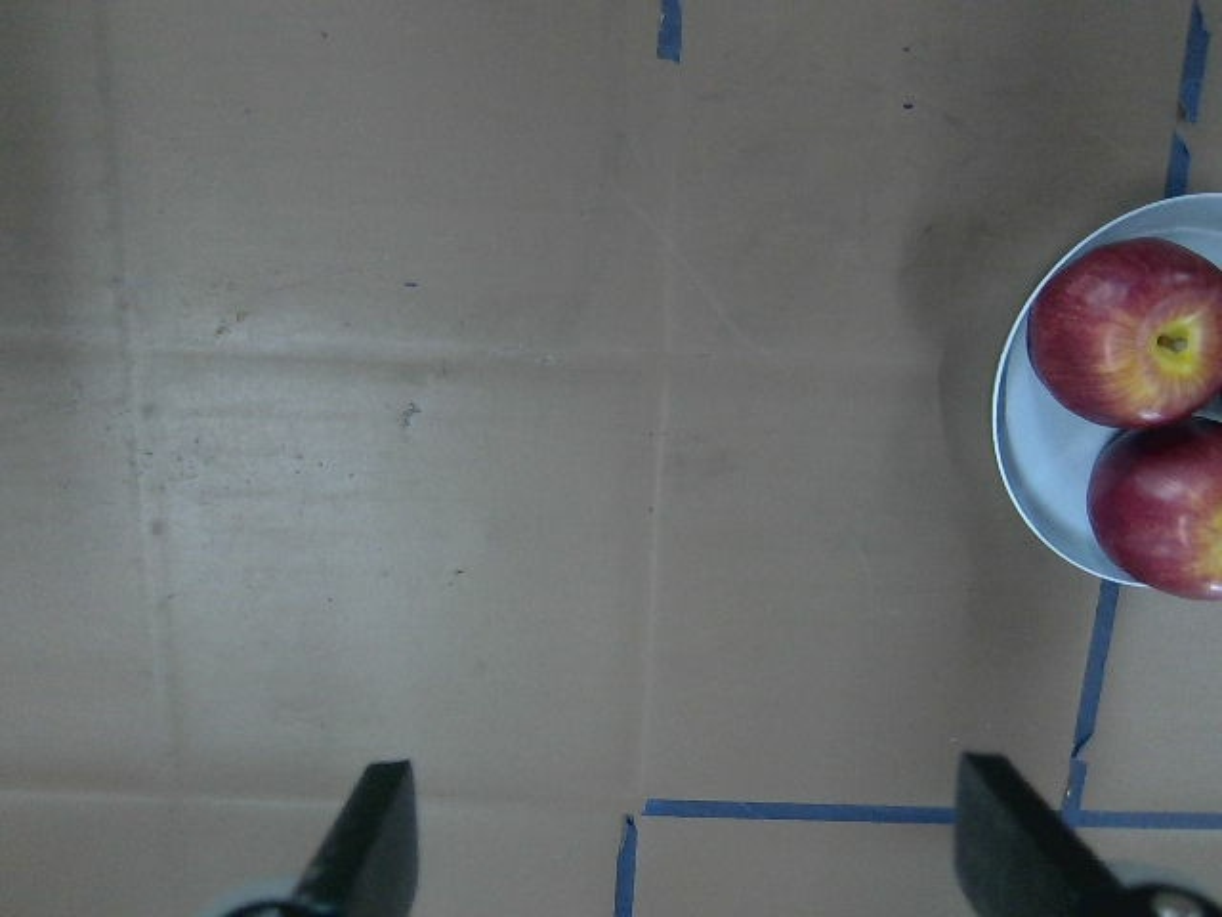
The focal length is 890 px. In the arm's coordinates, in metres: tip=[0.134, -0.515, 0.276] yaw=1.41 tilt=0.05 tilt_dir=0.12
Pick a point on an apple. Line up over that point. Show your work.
Apple: pixel (1127, 323)
Spot straight below the gripper: (635, 493)
Gap right in the image ≈ 0.194 m
Gap up in the image ≈ 0.077 m
Image right, in the arm's axes = (cos(yaw), sin(yaw)) = (cos(1.41), sin(1.41)) = (0.160, 0.987)
Image up, in the arm's axes = (-sin(yaw), cos(yaw)) = (-0.987, 0.160)
Move = gap right × image right + gap up × image up = 0.194 × (0.160, 0.987) + 0.077 × (-0.987, 0.160) = (-0.045, 0.204) m
Goal = tip + move = (0.134, -0.515) + (-0.045, 0.204) = (0.089, -0.311) m
Length of the move = √((-0.045)² + 0.204²) = 0.209 m
Lined up already (within 0.02 m)? 0.209 ≥ 0.02, so no
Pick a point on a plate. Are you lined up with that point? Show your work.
Plate: pixel (1045, 447)
Spot straight below the gripper: (635, 493)
Gap right in the image ≈ 0.197 m
Gap up in the image ≈ 0.018 m
Image right, in the arm's axes = (cos(yaw), sin(yaw)) = (cos(1.41), sin(1.41)) = (0.160, 0.987)
Image up, in the arm's axes = (-sin(yaw), cos(yaw)) = (-0.987, 0.160)
Move = gap right × image right + gap up × image up = 0.197 × (0.160, 0.987) + 0.018 × (-0.987, 0.160) = (0.014, 0.197) m
Goal = tip + move = (0.134, -0.515) + (0.014, 0.197) = (0.148, -0.318) m
Length of the move = √(0.014² + 0.197²) = 0.197 m
Lined up (within 0.02 m)? 0.197 ≥ 0.02, so no
